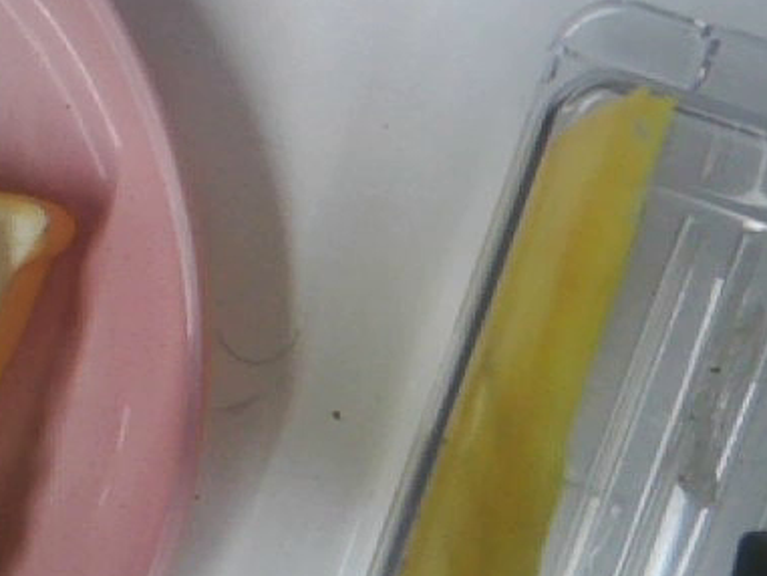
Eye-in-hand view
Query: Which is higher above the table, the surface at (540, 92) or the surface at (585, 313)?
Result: surface at (585, 313)
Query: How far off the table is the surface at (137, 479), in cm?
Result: 1.7
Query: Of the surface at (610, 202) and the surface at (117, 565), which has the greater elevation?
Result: surface at (610, 202)
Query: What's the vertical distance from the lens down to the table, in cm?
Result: 18.5
